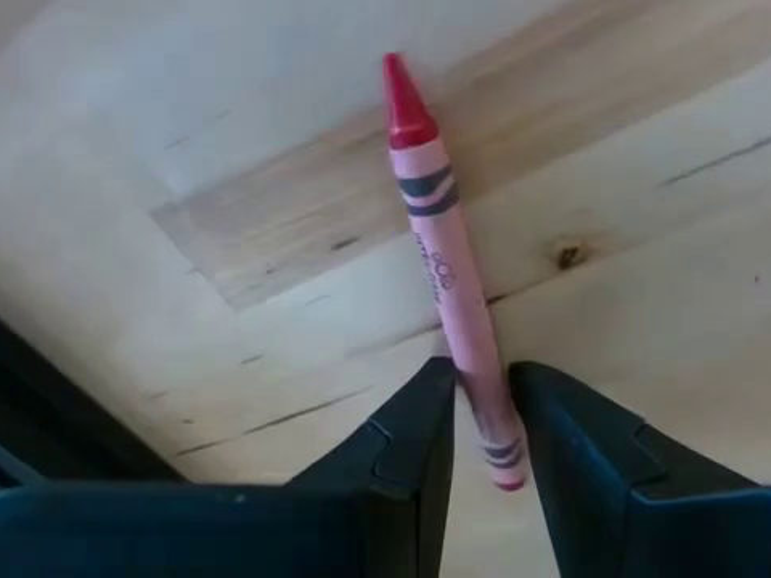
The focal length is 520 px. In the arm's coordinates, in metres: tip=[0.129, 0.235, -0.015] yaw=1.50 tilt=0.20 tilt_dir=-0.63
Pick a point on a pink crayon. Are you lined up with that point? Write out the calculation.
Pink crayon: at (420, 159)
Going straight down, the gripper lands at: (497, 384)
Gap right in the image ≈ -0.014 m
Gap up in the image ≈ 0.049 m
Image right, in the arm's axes = (cos(yaw), sin(yaw)) = (cos(1.50), sin(1.50)) = (0.071, 0.997)
Image up, in the arm's axes = (-sin(yaw), cos(yaw)) = (-0.997, 0.071)
Move = gap right · image right + gap up · image up = -0.014 · (0.071, 0.997) + 0.049 · (-0.997, 0.071) = (-0.050, -0.010) m
New position = tip + move = (0.129, 0.235) + (-0.050, -0.010) = (0.079, 0.225) m
Length of the move = √((-0.050)² + (-0.010)²) = 0.051 m
Lined up (within 0.02 m)? 0.051 ≥ 0.02, so no
